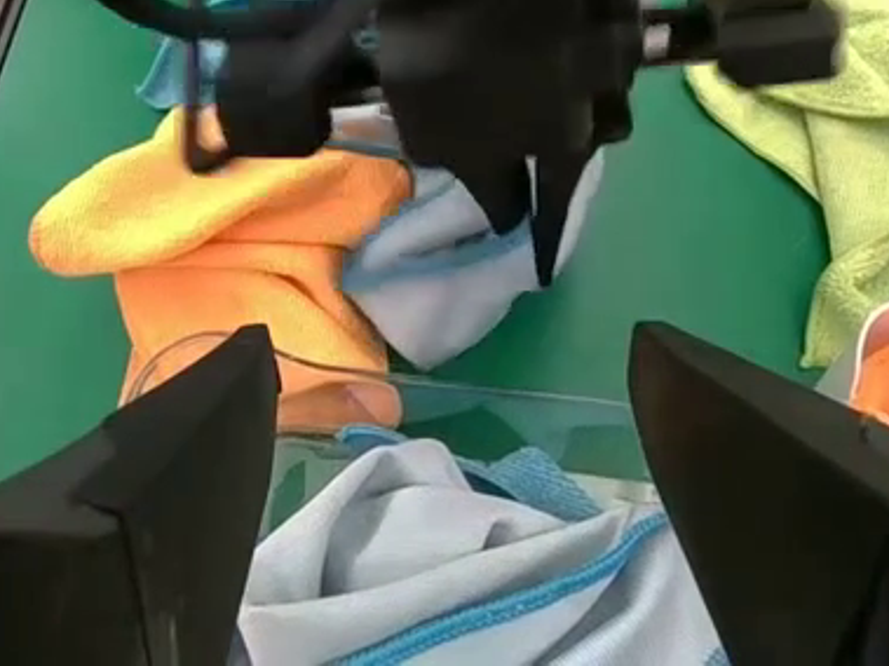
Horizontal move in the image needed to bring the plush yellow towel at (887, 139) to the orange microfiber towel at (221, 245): left.
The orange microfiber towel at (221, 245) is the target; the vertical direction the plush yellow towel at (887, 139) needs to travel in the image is down.
